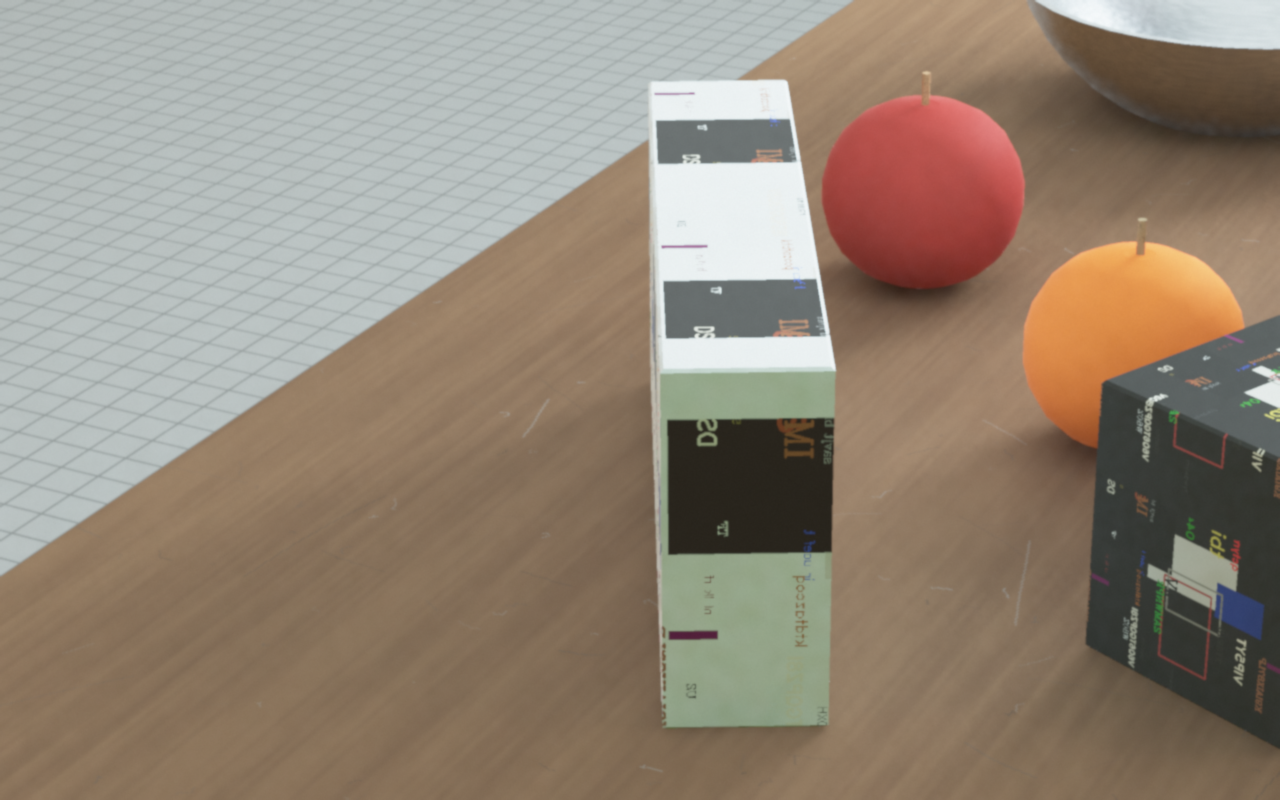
Q: How far is the surface at (1141,70) from where the picture was taken?
A: Roughly 103.7 centimeters
Q: How far away from the viewer does the box at (738,411) sit?
A: Roughly 67.4 centimeters
Q: In three-dimensional space, how far apart are the surface at (69,13) and the box at (738,411)?
A: Roughly 273.9 centimeters
Q: I need the depth offset of the surface at (1233,276) relative to the surface at (793,225), please.
A: Roughly 20.8 centimeters
